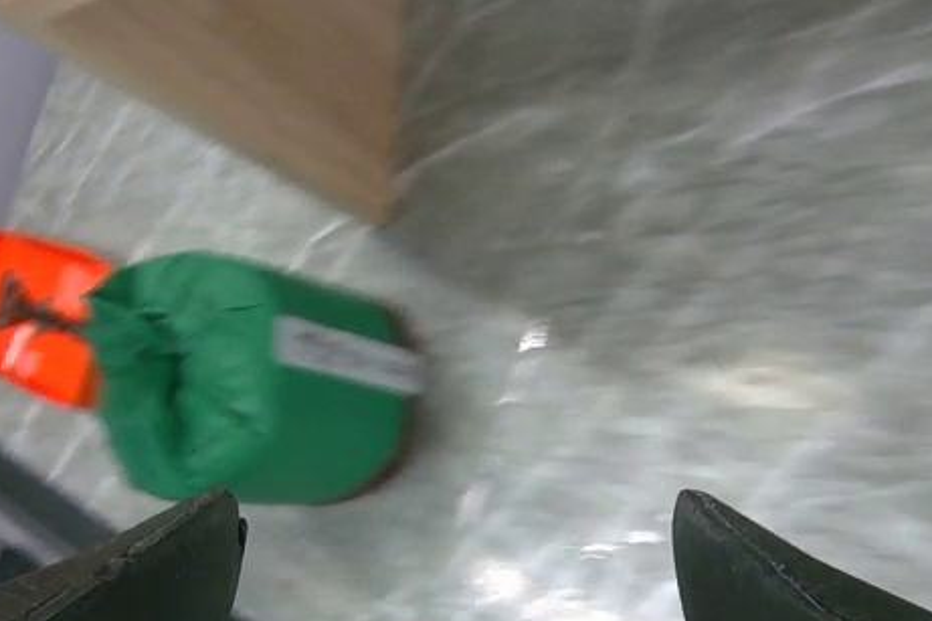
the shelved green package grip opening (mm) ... 101
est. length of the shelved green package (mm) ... 146
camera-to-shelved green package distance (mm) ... 319
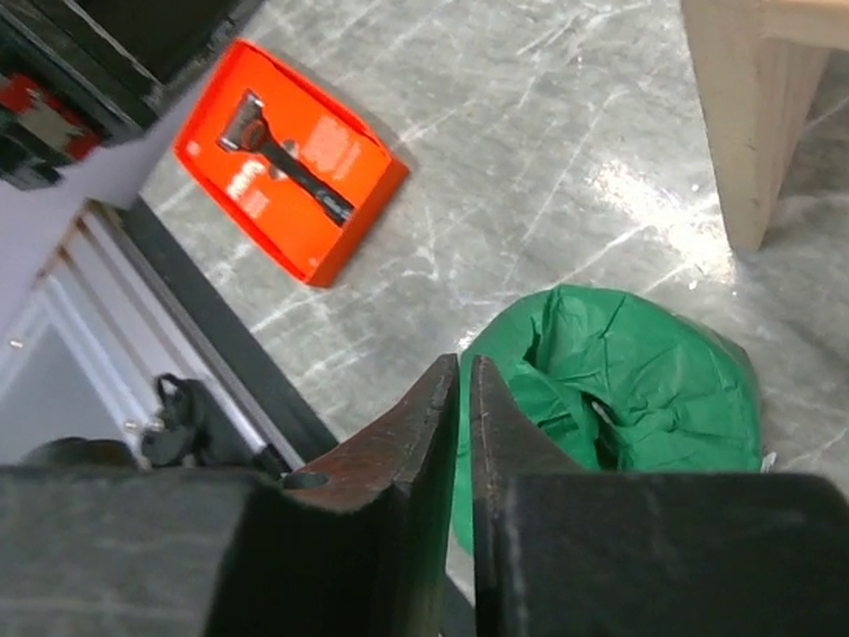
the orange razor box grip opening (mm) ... 106
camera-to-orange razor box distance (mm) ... 406
